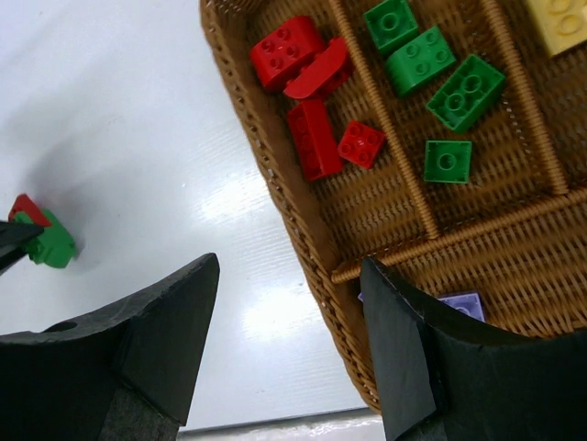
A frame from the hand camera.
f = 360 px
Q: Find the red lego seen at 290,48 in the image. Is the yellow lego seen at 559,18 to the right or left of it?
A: Right.
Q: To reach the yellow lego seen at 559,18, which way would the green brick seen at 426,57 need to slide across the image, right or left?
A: Right.
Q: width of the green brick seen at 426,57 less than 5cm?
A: Yes.
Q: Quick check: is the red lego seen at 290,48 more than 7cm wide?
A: No.
